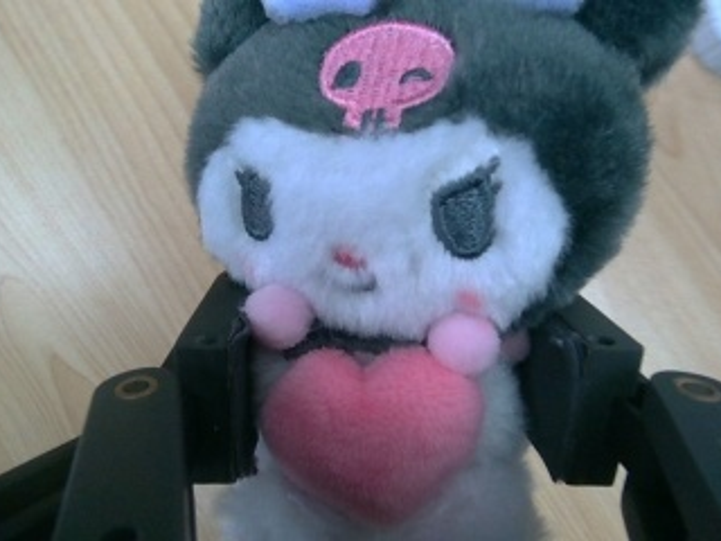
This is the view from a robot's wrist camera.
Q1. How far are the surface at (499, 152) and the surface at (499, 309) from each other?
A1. 22 millimetres

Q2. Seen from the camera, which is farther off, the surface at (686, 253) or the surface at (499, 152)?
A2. the surface at (686, 253)

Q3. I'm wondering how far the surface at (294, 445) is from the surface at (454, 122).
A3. 49 millimetres

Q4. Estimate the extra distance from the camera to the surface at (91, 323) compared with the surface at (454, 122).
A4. 151 millimetres

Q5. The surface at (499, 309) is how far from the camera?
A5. 71 millimetres

